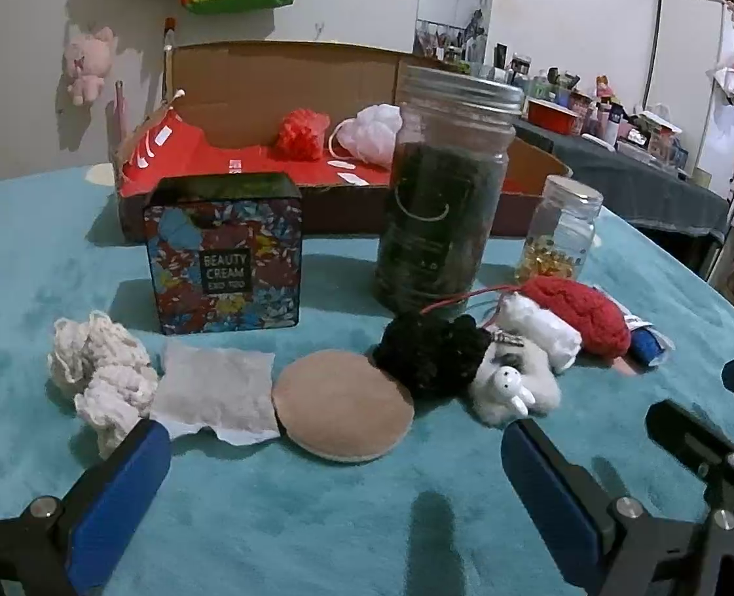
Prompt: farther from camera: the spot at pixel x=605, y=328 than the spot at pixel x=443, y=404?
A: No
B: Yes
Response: B

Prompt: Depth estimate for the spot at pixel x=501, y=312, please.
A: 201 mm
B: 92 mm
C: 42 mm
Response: A

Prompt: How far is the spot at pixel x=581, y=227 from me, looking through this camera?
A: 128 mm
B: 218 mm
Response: B

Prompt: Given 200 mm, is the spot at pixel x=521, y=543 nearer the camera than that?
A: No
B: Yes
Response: B

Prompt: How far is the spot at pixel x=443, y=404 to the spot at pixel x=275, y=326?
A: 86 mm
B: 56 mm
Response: A

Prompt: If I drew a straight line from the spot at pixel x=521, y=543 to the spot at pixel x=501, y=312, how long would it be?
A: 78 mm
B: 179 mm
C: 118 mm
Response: C

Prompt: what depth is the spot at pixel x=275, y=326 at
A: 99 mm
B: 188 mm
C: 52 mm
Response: B

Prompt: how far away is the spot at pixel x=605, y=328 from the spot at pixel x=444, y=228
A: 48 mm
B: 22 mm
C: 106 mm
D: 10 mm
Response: C

